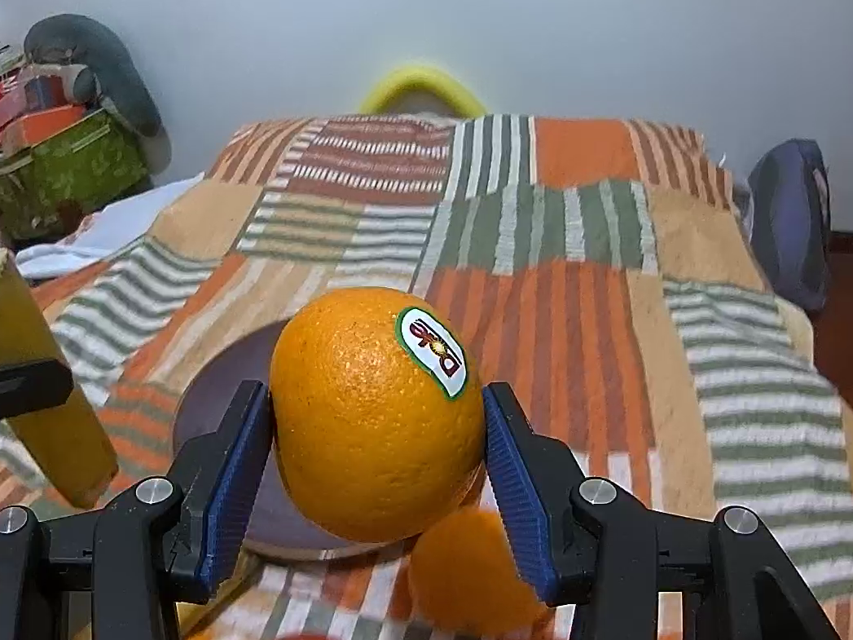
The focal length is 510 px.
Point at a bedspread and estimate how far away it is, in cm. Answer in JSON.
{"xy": [586, 259], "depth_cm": 38.7}
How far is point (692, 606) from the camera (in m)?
0.057
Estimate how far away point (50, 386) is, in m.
0.152
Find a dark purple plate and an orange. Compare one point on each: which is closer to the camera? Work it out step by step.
Dark purple plate: pixel (279, 531), depth ~ 23.4 cm
Orange: pixel (374, 381), depth ~ 9.9 cm
Depths: 9.9 < 23.4
Closer: orange
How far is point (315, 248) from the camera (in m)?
0.497
